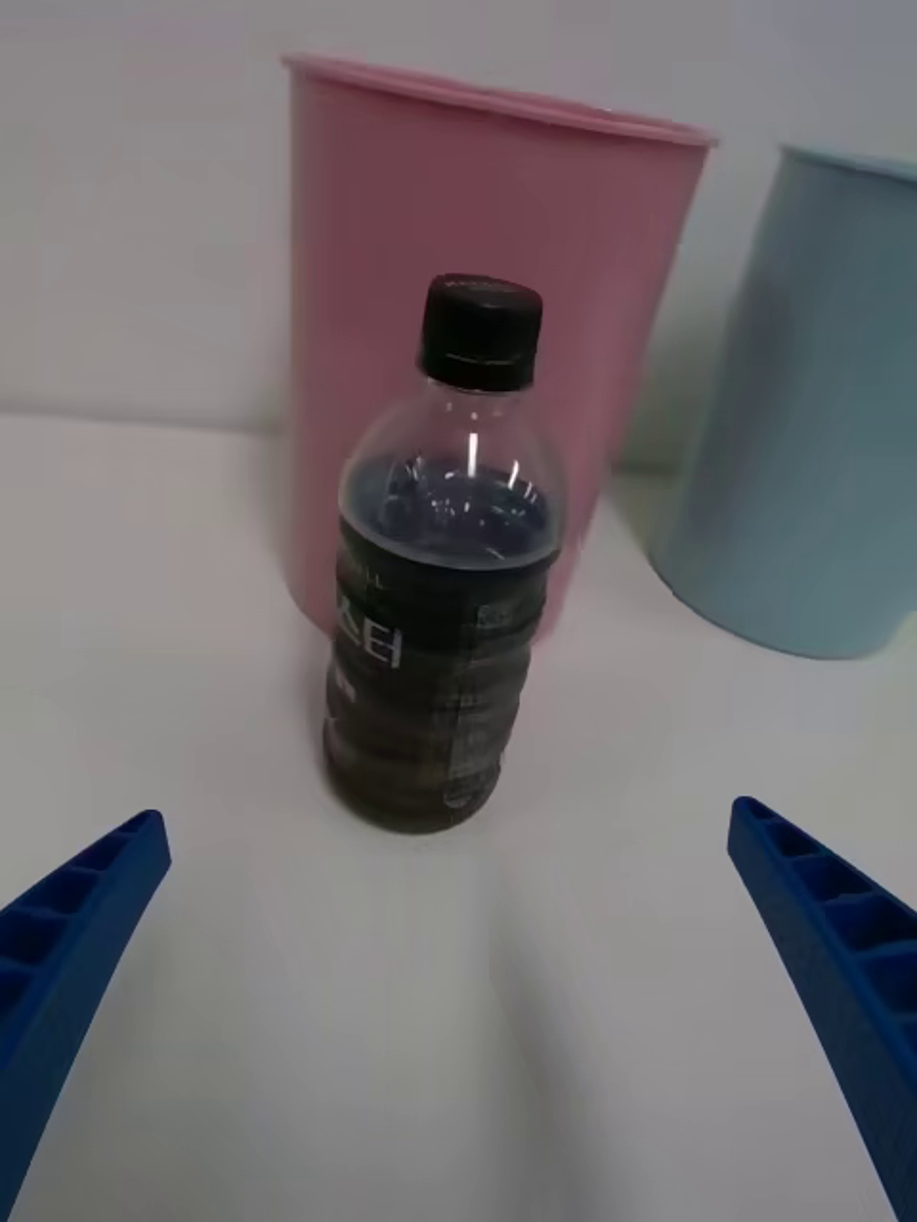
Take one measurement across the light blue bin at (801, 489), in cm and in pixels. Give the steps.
Actual size ≈ 23.8 cm
Opposite edges: (785, 153), (785, 650)
Size in the image = 650 − 153 = 497 px
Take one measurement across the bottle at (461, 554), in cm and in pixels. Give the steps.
Actual size ≈ 6.2 cm
Opposite edges: (340, 546), (554, 561)
Size in the image = √((554 − 340)² + (561 − 546)²) = 215 px
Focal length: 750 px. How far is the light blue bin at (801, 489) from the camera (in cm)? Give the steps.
Distance = focal length × actual size ÷ size in the image = 750 × 23.8 ÷ 497 = 35.9 cm
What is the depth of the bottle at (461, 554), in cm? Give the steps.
Distance = focal length × actual size ÷ size in the image = 750 × 6.2 ÷ 215 = 21.6 cm
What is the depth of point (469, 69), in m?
0.414
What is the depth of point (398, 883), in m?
0.252
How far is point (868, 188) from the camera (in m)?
0.295
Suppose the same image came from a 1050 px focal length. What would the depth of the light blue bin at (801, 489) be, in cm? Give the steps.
Distance = focal length × actual size ÷ size in the image = 1050 × 23.8 ÷ 497 = 50.3 cm
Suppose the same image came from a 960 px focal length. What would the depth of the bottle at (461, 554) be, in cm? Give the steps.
Distance = focal length × actual size ÷ size in the image = 960 × 6.2 ÷ 215 = 27.7 cm
